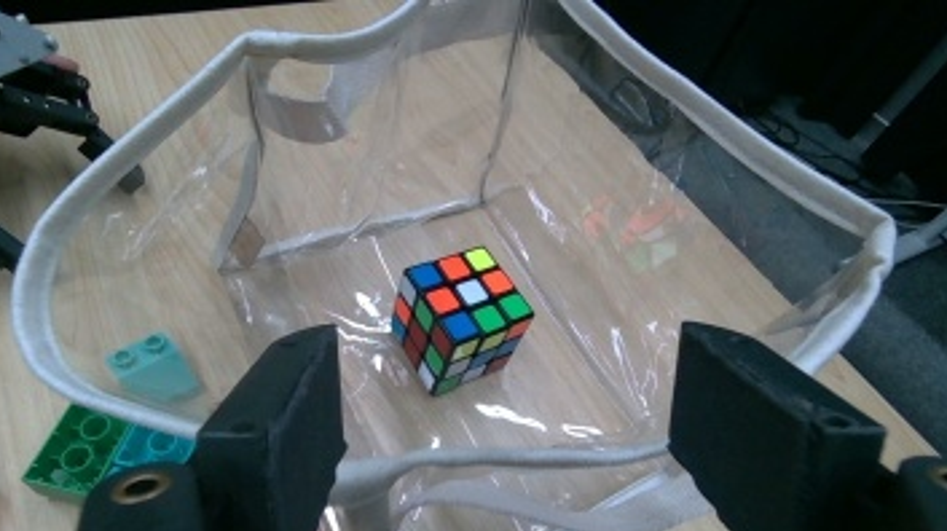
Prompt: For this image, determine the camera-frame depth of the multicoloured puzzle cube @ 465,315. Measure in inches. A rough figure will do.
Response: Approx. 12 inches

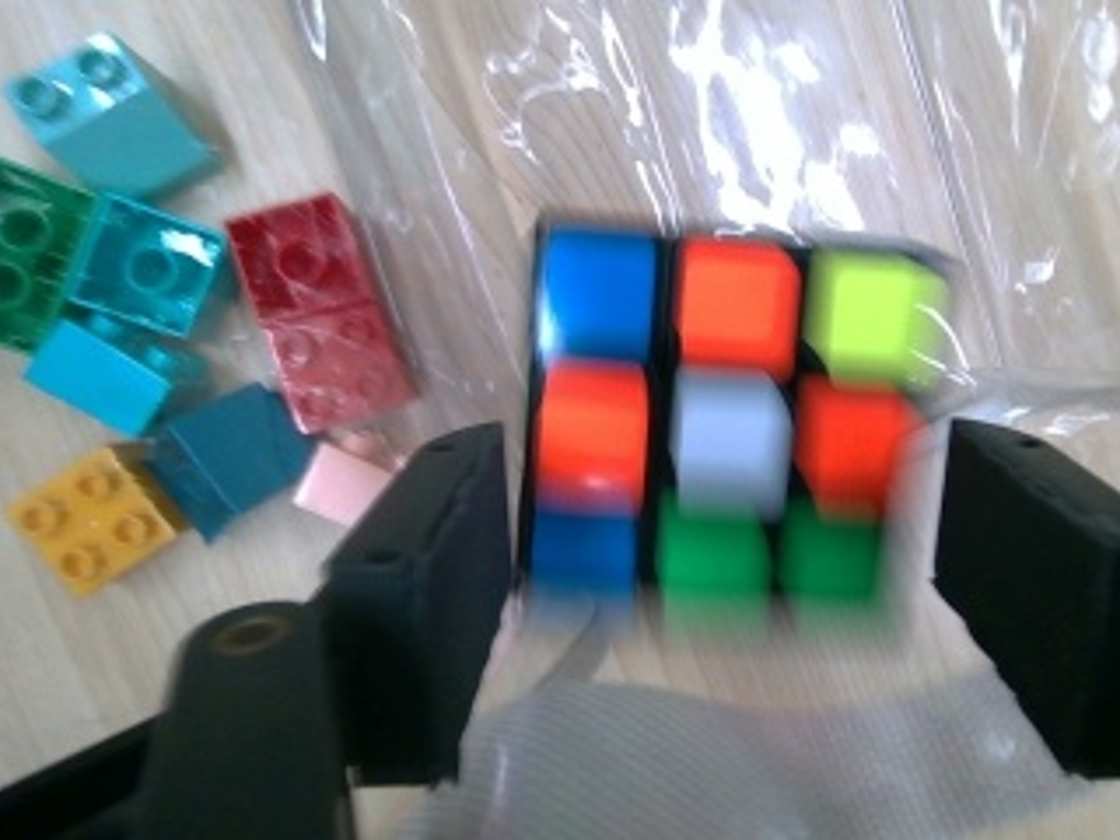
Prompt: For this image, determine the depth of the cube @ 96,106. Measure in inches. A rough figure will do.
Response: Approx. 8 inches

